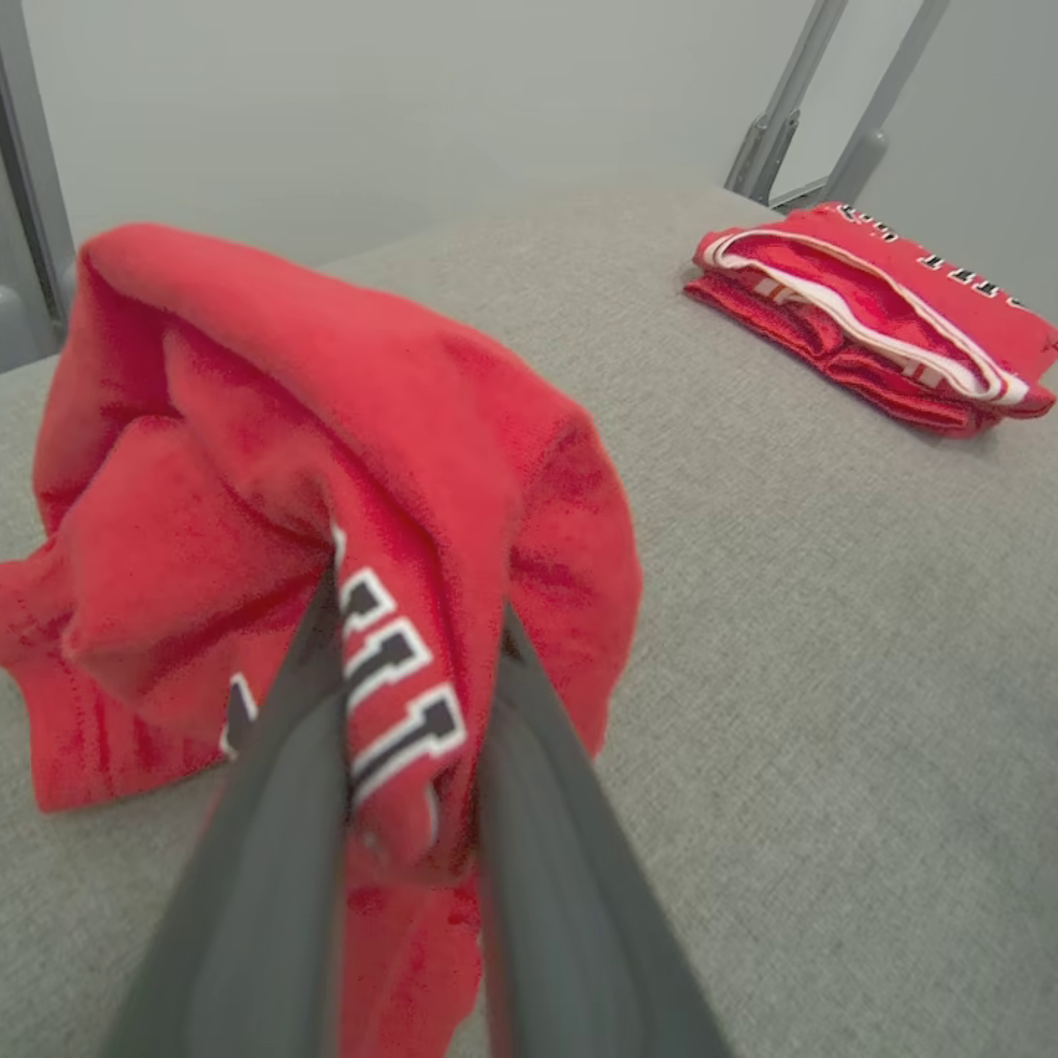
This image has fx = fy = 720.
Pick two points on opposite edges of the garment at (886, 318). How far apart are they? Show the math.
True size ≈ 17.3 cm
Edge pixels: (721, 230), (1050, 406)
Size in the image = √((1050 − 721)² + (406 − 230)²) = 373 px
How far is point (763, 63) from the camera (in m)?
0.947
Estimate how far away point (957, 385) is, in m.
0.323
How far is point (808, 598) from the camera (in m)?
0.259
